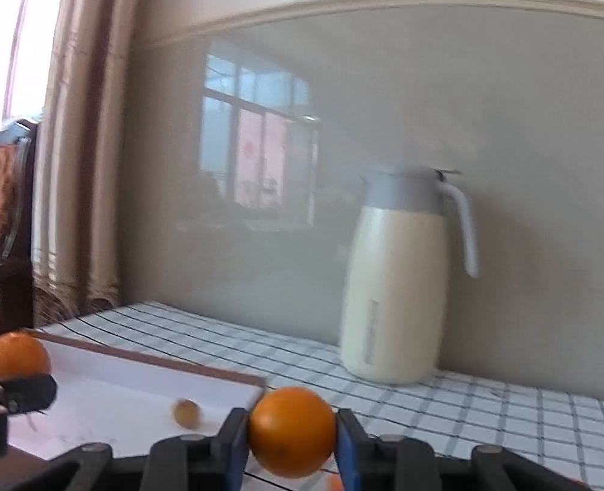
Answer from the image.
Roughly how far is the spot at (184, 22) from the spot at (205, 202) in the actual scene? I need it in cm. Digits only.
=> 39.6
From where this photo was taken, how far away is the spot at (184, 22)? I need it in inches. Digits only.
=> 32.6
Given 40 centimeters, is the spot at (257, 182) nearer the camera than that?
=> no
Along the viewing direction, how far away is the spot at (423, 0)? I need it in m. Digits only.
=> 0.606
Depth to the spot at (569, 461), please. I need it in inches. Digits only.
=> 13.8
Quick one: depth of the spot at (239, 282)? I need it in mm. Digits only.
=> 773
